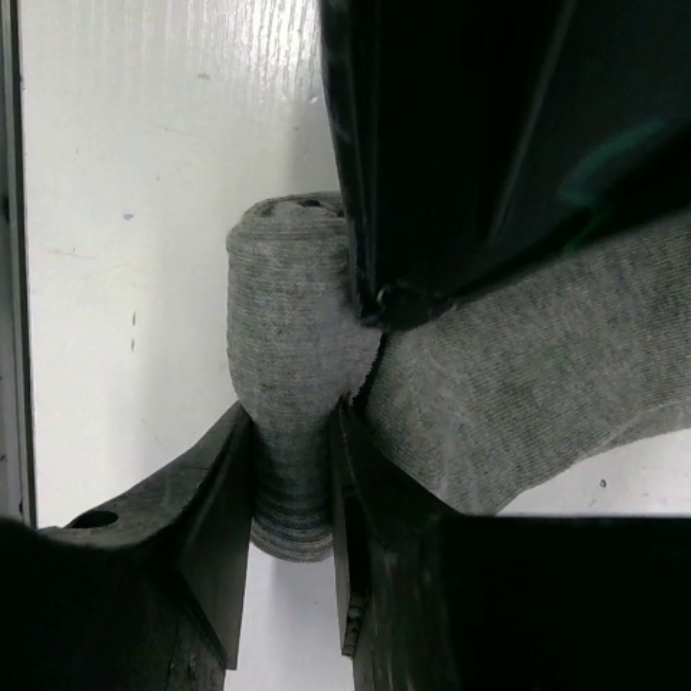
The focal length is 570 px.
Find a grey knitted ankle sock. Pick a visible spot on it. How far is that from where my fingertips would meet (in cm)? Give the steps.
Where the fingertips would meet: at (292, 413), depth ≈ 14.9 cm
Grey knitted ankle sock: at (298, 349), depth ≈ 12.3 cm
Ahead = object depth - fingertip depth = 12.3 - 14.9 = -2.6 cm
Right of the fingertips ≈ 0.2 cm
Down from the fingertips ≈ -1.7 cm
Total distance = √(ahead² + right² + down²) = √((-2.6)² + 0.2² + (-1.7)²) = 3.1 cm
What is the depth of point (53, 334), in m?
0.169
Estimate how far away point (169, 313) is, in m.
0.161
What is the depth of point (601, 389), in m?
0.142
